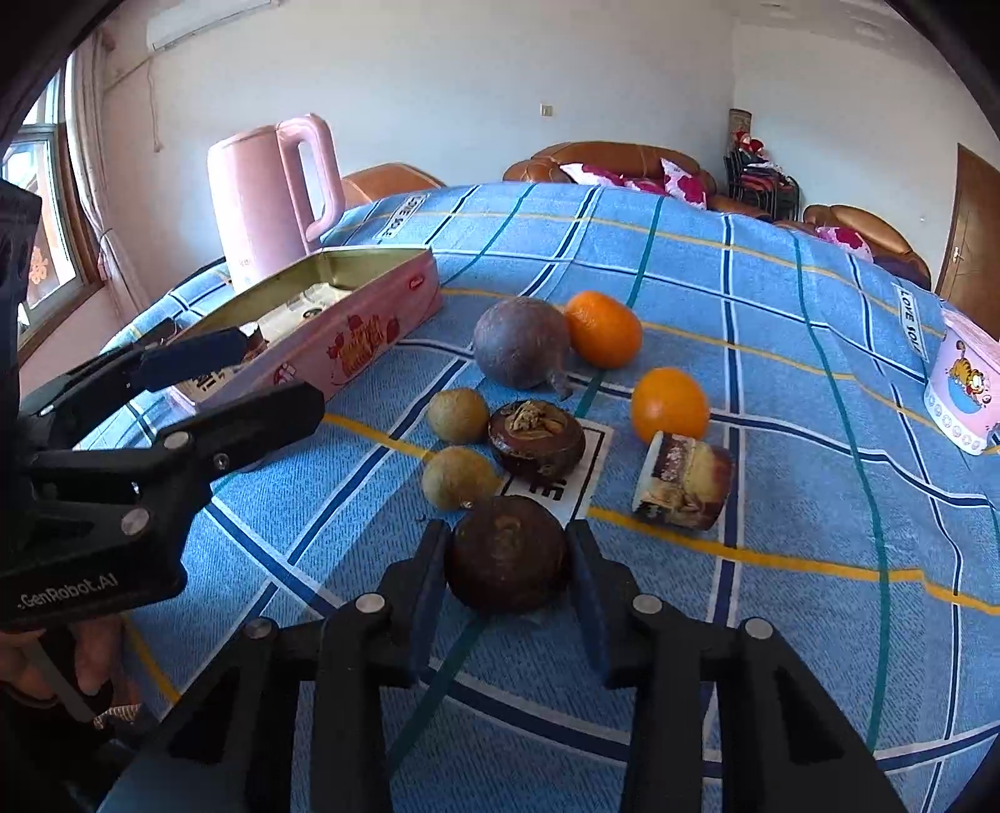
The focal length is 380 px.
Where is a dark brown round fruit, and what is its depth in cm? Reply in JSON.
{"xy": [508, 554], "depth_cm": 10.2}
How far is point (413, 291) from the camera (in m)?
0.246
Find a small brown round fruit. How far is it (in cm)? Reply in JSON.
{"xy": [456, 413], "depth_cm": 16.0}
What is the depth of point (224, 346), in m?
0.133
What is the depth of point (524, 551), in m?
0.102
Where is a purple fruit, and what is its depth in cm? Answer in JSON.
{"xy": [522, 337], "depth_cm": 17.1}
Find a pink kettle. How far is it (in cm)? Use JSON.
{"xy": [269, 227], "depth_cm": 35.0}
